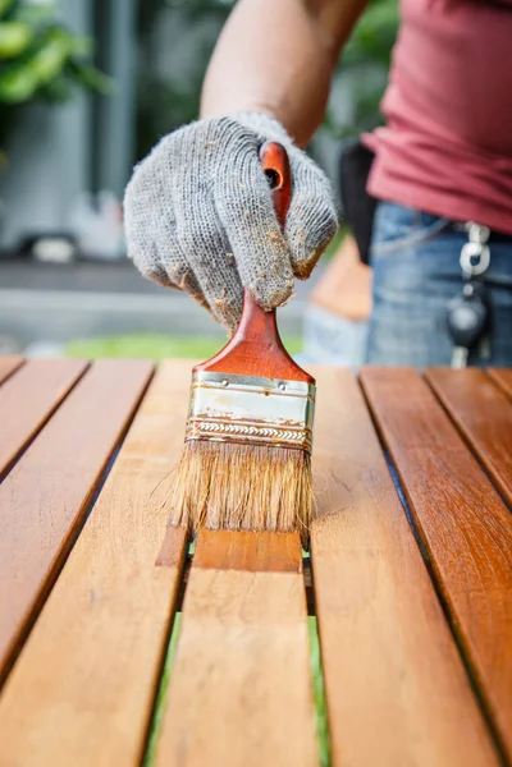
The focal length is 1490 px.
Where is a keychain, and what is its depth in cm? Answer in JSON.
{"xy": [470, 297], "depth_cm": 114.9}
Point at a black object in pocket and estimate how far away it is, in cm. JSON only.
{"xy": [357, 193], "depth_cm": 129.4}
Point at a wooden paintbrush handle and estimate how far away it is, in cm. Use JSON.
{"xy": [254, 320], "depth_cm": 78.4}
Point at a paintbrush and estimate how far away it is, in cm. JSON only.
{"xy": [250, 418], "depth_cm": 76.9}
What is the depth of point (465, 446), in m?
0.901
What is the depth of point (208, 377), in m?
0.769
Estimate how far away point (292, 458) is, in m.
0.777
